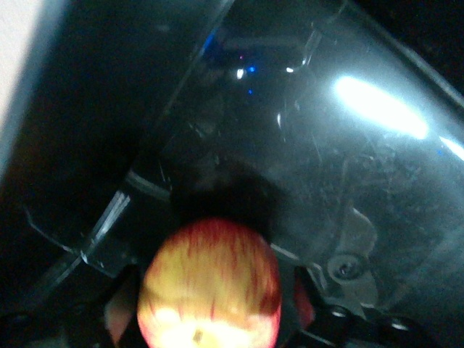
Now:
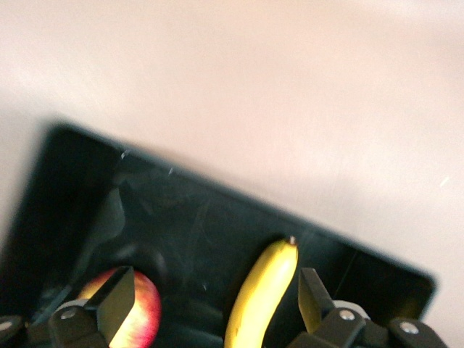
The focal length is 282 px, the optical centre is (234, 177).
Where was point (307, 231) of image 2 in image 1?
out of view
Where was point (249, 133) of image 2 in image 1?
out of view
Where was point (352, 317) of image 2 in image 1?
on the gripper
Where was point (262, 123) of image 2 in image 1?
out of view
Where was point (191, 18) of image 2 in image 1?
out of view
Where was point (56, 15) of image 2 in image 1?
out of view
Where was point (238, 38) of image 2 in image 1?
out of view
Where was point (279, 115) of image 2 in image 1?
out of view
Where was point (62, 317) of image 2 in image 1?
on the gripper
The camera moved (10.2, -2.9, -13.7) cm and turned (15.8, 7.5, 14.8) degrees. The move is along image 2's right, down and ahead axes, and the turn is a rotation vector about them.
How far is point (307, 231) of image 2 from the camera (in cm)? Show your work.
Same point in image 1: out of view, so can't triangulate
Estimated depth: about 31.4 cm
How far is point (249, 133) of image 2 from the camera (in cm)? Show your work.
Same point in image 1: out of view, so can't triangulate
Estimated depth: about 29.5 cm
